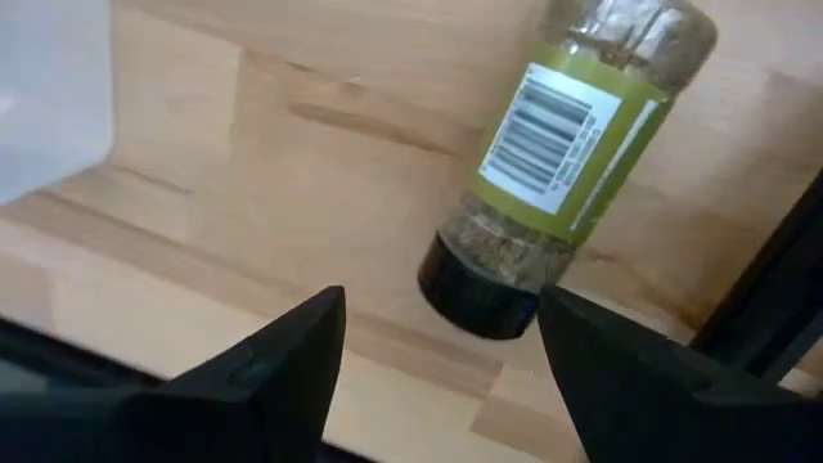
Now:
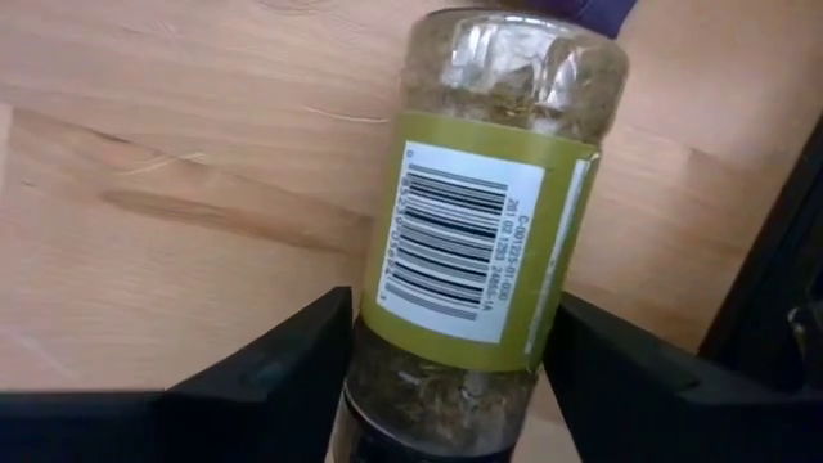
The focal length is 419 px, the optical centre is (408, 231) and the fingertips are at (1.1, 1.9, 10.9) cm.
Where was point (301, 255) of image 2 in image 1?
[425, 155]
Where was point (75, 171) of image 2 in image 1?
[275, 91]
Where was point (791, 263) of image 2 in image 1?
out of view
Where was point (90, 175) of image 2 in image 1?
[284, 94]
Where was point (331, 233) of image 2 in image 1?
[448, 140]
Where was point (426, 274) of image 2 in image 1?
[518, 157]
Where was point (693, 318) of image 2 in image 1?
[753, 226]
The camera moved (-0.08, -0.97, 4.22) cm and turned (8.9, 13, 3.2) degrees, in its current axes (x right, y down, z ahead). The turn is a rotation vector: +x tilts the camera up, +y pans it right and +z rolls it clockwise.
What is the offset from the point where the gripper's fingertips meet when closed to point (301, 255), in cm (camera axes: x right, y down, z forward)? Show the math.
Match in image 1: (425, 155)
Lens distortion: small
Corrected for the turn = (425, 155) rotated by (-8.9, -13, -3.2) degrees = (327, 222)
Parallax in y = 222 - 255 = -33 px
Pixels from centre = 222 - 231 = -9 px
Depth = (focal length * move down - pixels from centre * move ahead) / parallax = (419 * (-0.97) - (-9) * 4.22) / (-33) = (-406.43 - (-37.98)) / (-33) = -368.45 / (-33) = 11.2 cm
Right of the camera = (x - centre x) * depth / focal length = (301 - 408) * 11.2 / 419 = -2.9 cm
Down from the camera = (y - centre y) * depth / focal length = (255 - 231) * 11.2 / 419 = 0.6 cm
Offset = (right, down, depth) - fingertips = (-2.9, 0.6, 11.2) - (1.1, 1.9, 10.9) = (-4.0, -1.3, 0.3) cm
If I closed now, would that point be between the fingertips? maybe
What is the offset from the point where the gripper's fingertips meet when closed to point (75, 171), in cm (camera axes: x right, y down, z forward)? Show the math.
Match in image 1: (275, 91)
Lens distortion: small
Corrected for the turn = (275, 91) rotated by (-8.9, -13, -3.2) degrees = (161, 160)
Parallax in x = 161 - 75 = 86 px
Pixels from centre = 161 - 408 = -247 px
Depth = (focal length * move right - pixels from centre * move ahead) / parallax = (419 * (-0.08) - (-247) * 4.22) / 86 = (-33.52 - (-1042.34)) / 86 = 1008.82 / 86 = 11.7 cm
Right of the camera = (x - centre x) * depth / focal length = (75 - 408) * 11.7 / 419 = -9.3 cm
Down from the camera = (y - centre y) * depth / focal length = (171 - 231) * 11.7 / 419 = -1.7 cm
Offset = (right, down, depth) - fingertips = (-9.3, -1.7, 11.7) - (1.1, 1.9, 10.9) = (-10.4, -3.6, 0.8) cm
If I closed now, would that point be between the fingertips? no
